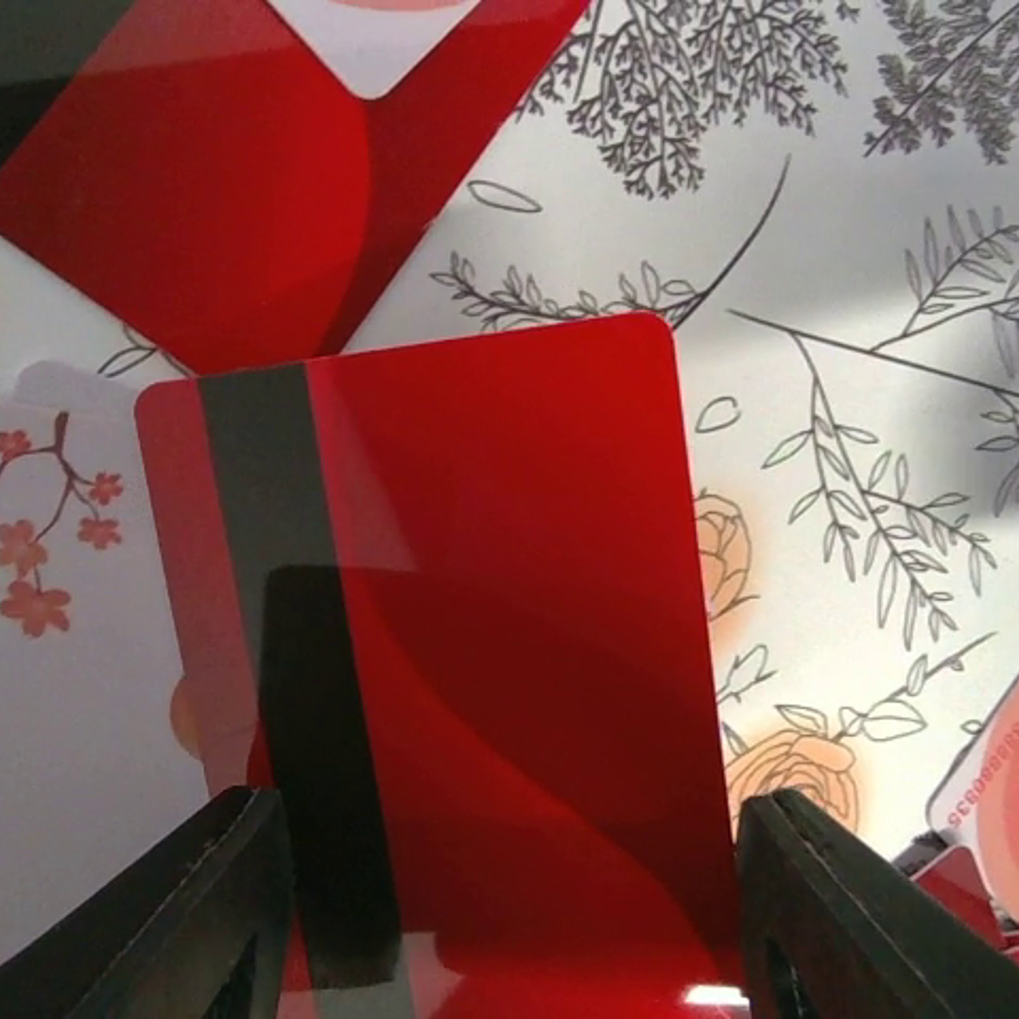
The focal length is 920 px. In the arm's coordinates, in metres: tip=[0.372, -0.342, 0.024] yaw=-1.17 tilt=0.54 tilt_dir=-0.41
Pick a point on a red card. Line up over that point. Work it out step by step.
Red card: pixel (436, 563)
Where the gripper would land: (516, 839)
Offset right in the image ≈ -0.006 m
Offset up in the image ≈ 0.029 m
Image right, in the arm's axes = (cos(yaw), sin(yaw)) = (cos(-1.17), sin(-1.17)) = (0.390, -0.921)
Image up, in the arm's axes = (-sin(yaw), cos(yaw)) = (0.921, 0.390)
Move = offset right × image right + offset up × image up = -0.006 × (0.390, -0.921) + 0.029 × (0.921, 0.390) = (0.024, 0.017) m
Goal = tip + move = (0.372, -0.342) + (0.024, 0.017) = (0.396, -0.325) m
Distance to move = √(0.024² + 0.017²) = 0.029 m
Already lined up (within 0.02 m)? 0.029 ≥ 0.02, so no
